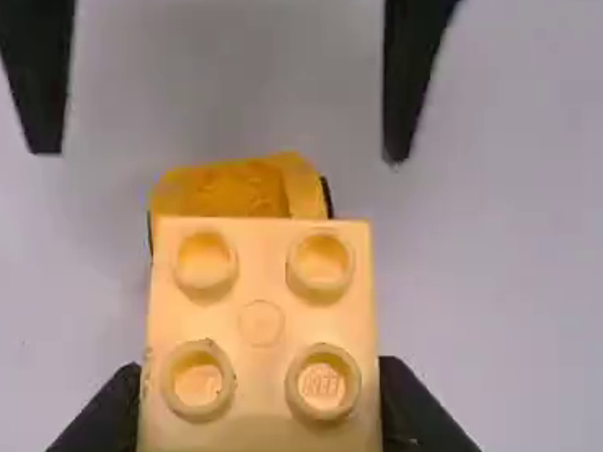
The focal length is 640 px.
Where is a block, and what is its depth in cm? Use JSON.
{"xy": [261, 431], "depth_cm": 8.3}
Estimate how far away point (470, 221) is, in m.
0.23
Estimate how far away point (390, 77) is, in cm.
17.0
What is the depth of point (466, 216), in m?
0.23
